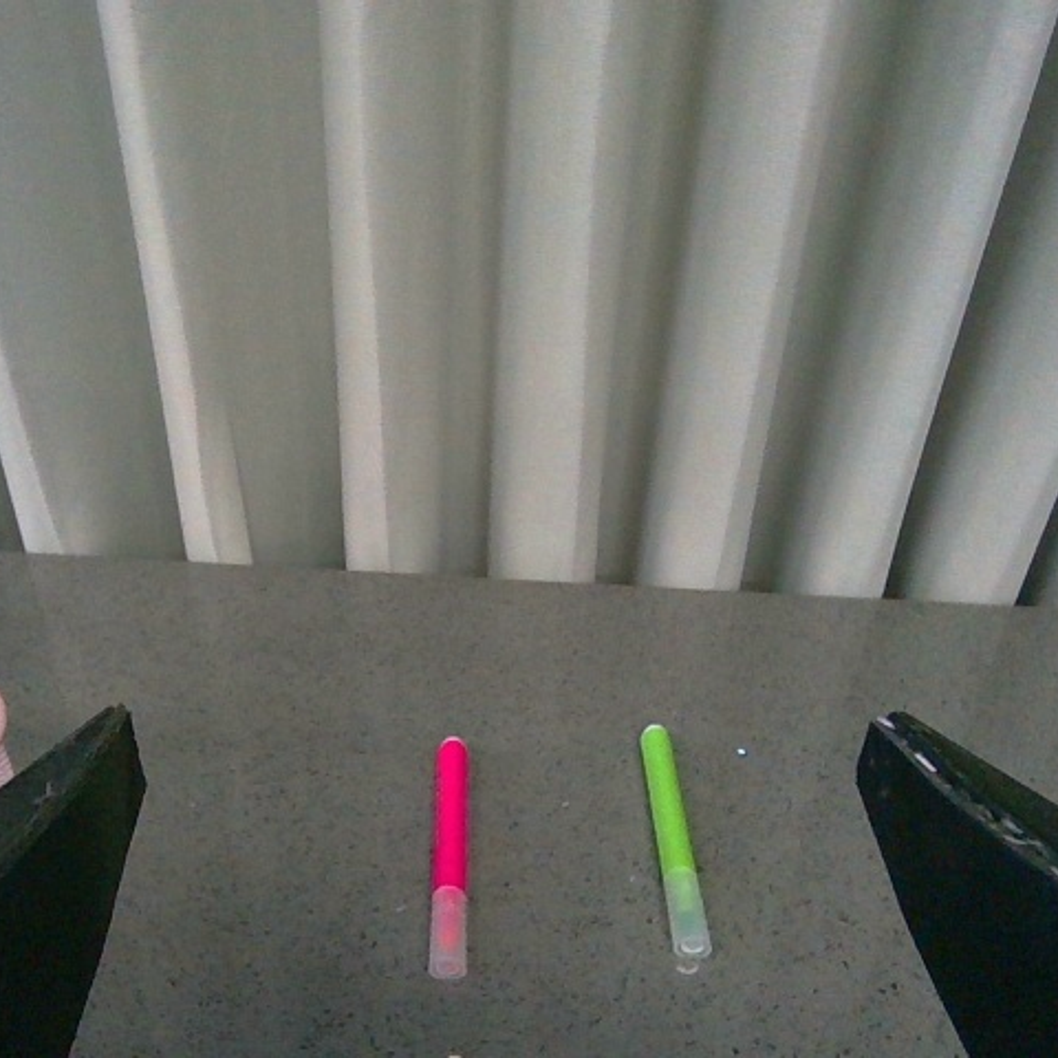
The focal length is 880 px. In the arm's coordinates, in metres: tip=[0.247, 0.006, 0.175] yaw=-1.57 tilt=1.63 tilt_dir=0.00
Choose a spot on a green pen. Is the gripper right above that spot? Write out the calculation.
Green pen: at (662, 827)
Spot straight below the gripper: below the image
Offset right in the image ≈ 0.104 m
Offset up in the image ≈ 0.233 m
Image right, in the arm's axes = (cos(yaw), sin(yaw)) = (cos(-1.57), sin(-1.57)) = (0.001, -1.000)
Image up, in the arm's axes = (-sin(yaw), cos(yaw)) = (1.000, 0.001)
Move = offset right * image right + offset up * image up = 0.104 * (0.001, -1.000) + 0.233 * (1.000, 0.001) = (0.233, -0.104) m
New position = tip + move = (0.247, 0.006) + (0.233, -0.104) = (0.480, -0.098) m
Length of the move = sqrt(0.233^2 + (-0.104)^2) = 0.255 m
Lined up (within 0.02 m)? 0.255 >= 0.02, so no
